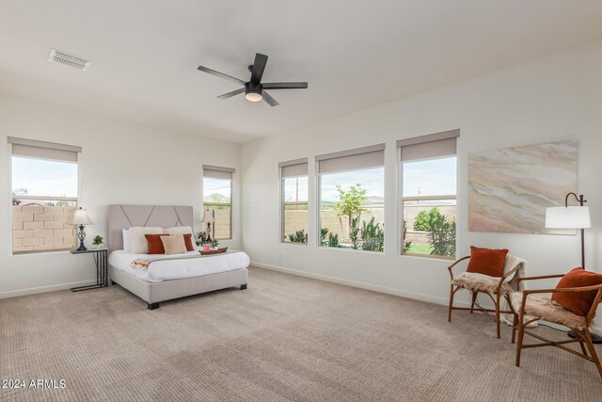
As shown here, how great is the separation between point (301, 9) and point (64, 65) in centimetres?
292

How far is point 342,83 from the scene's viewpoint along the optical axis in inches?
160

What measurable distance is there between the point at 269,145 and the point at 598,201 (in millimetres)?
5396

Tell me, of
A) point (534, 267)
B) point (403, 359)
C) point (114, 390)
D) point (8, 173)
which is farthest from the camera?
point (8, 173)

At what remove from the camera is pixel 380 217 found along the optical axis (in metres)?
5.01

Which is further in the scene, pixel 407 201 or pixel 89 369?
pixel 407 201

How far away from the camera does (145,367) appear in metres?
2.45

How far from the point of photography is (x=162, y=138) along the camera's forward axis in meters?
6.11

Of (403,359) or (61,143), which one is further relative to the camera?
(61,143)

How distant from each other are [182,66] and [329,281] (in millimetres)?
4038

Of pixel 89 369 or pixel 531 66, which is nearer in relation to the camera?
pixel 89 369

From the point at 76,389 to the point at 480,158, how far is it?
14.9 ft

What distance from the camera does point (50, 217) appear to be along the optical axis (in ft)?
16.1

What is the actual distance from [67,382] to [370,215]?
4255mm

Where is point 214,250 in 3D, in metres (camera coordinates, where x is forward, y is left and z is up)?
(4.80, 1.35, -0.78)

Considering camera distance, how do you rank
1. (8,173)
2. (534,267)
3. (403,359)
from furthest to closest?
(8,173) > (534,267) > (403,359)

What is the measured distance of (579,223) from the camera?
2789mm

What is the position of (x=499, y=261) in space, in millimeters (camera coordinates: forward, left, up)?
(3355, -2188, -662)

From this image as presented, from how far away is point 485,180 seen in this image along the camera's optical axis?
148 inches

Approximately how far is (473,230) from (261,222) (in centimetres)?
434

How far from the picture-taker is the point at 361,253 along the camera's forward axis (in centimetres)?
505

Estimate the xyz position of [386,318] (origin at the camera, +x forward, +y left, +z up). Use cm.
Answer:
(358, -100, -138)

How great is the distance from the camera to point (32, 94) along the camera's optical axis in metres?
4.51
